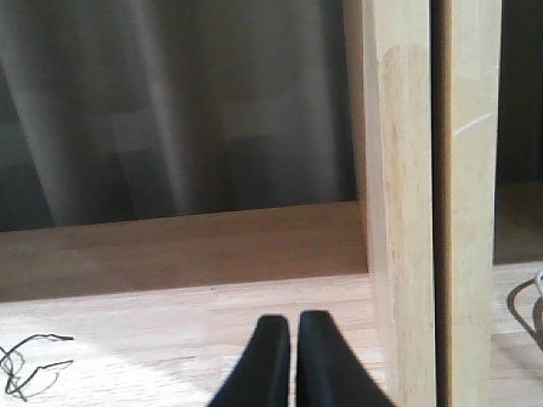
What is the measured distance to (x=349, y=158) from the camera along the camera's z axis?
0.615 metres

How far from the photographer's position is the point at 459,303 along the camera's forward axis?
0.245m

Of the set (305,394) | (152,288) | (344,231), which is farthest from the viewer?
(344,231)

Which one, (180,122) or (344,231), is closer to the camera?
(344,231)

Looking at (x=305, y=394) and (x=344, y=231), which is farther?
(x=344, y=231)

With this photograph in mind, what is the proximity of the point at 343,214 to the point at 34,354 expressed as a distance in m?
0.273

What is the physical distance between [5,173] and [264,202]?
27.6 centimetres

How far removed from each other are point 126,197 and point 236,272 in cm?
23.3

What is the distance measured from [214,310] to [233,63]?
0.267 metres

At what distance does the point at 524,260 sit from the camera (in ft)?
1.407

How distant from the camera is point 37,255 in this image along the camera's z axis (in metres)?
0.544

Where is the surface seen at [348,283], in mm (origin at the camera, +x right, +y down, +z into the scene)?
(56, 58, 435)

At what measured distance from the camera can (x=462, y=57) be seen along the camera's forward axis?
20.5 cm

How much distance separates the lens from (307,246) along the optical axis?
49.4 cm

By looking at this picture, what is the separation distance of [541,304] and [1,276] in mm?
421

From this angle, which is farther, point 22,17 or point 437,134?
point 22,17

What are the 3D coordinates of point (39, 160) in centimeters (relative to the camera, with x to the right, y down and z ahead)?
(-23.3, -4.3, 61.8)

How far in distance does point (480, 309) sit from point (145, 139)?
45.1 centimetres

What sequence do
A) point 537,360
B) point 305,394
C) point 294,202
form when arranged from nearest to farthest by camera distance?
point 305,394 → point 537,360 → point 294,202

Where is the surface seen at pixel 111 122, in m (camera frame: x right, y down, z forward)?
(-0.162, -0.083, 0.620)

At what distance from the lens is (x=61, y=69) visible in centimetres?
59.4

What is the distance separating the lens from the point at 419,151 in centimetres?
21.3

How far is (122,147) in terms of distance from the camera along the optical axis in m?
0.632
